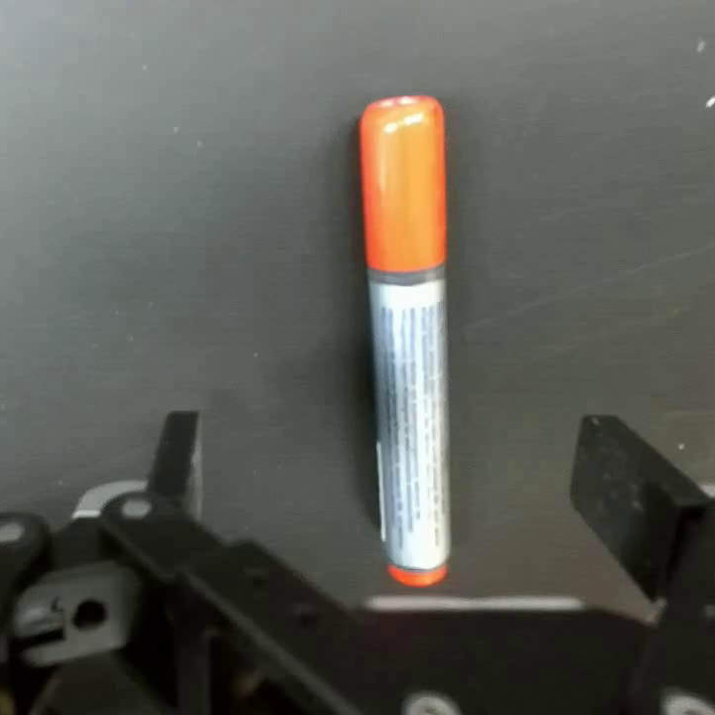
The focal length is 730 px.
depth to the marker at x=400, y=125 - 16 centimetres
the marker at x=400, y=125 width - 2 centimetres
